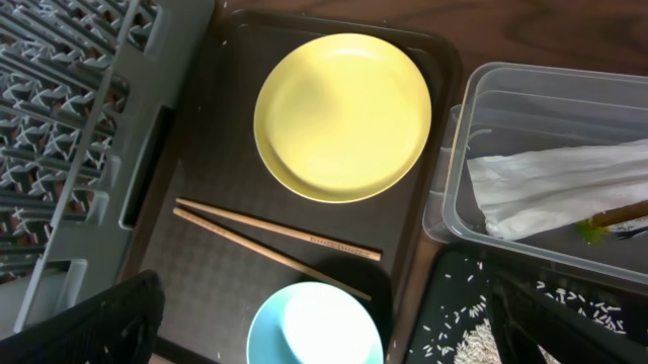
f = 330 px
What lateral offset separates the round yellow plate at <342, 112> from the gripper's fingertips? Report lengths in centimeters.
Probably 2.2 cm right.
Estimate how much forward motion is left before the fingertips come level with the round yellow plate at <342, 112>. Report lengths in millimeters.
Around 288 mm forward.
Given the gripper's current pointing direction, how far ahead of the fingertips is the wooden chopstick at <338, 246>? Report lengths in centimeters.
That'd be 20.8 cm.
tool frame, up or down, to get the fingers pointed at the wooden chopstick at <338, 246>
You'd move down.
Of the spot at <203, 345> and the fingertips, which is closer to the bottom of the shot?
The spot at <203, 345> is closer to the bottom edge than the fingertips.
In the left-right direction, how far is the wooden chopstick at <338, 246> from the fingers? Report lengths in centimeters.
1.7 cm right or so.
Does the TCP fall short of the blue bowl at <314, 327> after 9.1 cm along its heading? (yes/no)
yes
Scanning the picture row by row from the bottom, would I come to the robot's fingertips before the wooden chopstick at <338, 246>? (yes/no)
Yes.
